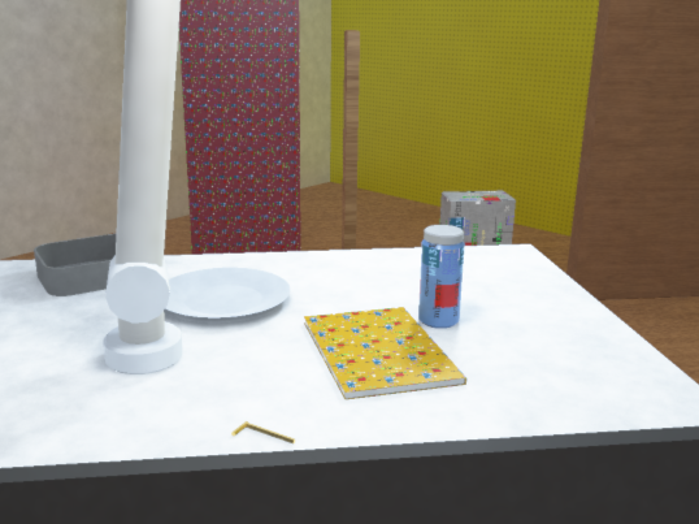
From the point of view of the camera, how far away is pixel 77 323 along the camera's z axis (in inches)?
43.20

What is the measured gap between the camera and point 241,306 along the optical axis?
1.159 meters

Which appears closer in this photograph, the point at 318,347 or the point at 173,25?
the point at 173,25

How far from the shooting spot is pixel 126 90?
86.2 cm

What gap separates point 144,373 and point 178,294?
256 millimetres

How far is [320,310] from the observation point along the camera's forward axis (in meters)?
1.161

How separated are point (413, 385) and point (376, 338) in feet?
0.437

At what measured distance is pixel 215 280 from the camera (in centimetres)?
125.2

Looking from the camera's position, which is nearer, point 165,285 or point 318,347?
point 165,285

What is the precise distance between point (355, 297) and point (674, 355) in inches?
70.15

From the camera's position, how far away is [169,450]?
792mm

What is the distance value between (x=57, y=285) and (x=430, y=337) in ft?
2.013

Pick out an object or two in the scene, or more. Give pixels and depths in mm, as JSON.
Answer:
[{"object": "book", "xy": [381, 353], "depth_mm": 999}, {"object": "tray", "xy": [72, 256], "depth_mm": 1328}, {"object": "jar", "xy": [441, 276], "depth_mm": 1069}, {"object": "plate", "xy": [225, 291], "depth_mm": 1215}]

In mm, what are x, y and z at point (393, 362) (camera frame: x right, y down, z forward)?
(57, 133, 974)

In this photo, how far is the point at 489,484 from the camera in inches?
24.52

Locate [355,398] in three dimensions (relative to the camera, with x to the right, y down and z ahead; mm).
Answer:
(7, 168, 904)

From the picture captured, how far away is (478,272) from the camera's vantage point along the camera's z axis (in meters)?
1.336
